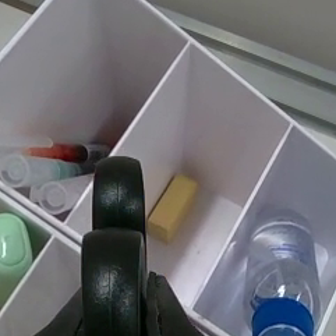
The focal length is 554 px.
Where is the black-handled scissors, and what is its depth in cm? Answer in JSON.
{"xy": [117, 197], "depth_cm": 10.7}
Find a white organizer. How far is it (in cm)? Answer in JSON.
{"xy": [27, 49], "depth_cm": 20.3}
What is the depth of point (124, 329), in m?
0.092
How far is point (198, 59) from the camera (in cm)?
22.6
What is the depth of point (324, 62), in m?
0.390
